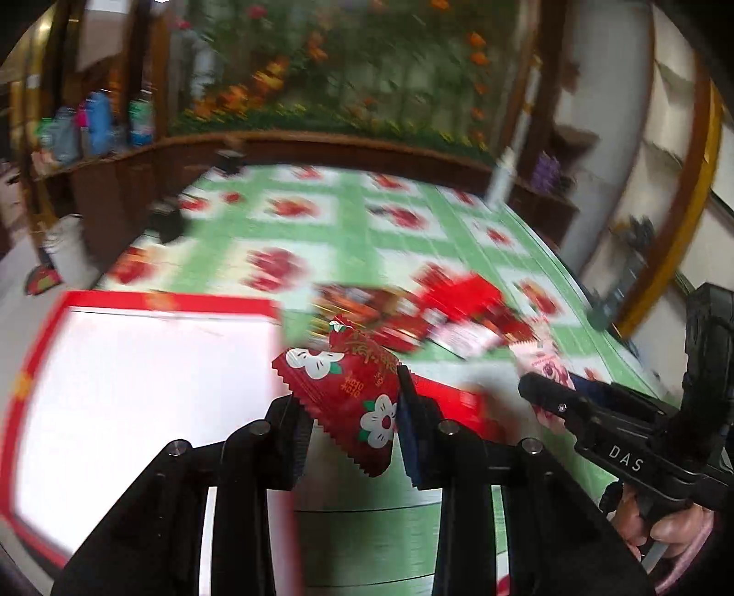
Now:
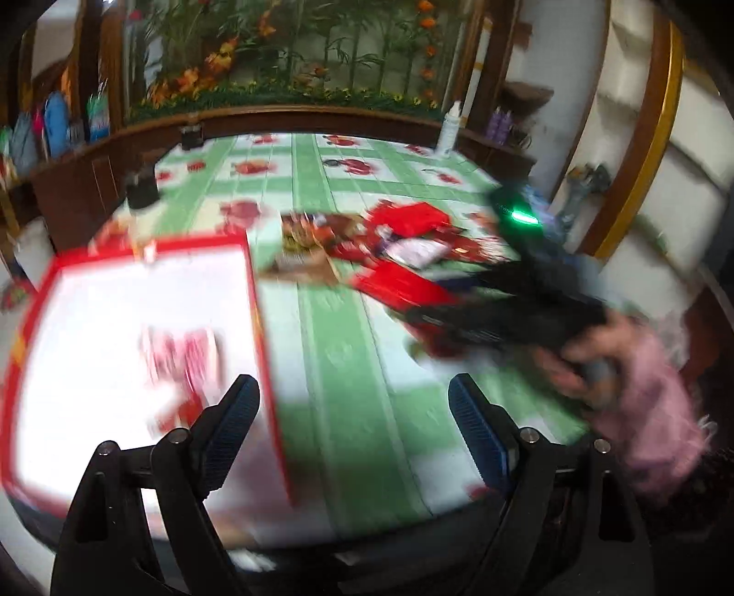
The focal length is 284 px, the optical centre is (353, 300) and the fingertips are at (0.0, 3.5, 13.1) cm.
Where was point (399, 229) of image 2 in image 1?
[449, 312]
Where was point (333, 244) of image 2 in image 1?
[374, 325]
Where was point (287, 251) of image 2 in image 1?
[320, 331]
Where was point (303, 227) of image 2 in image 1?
[340, 302]
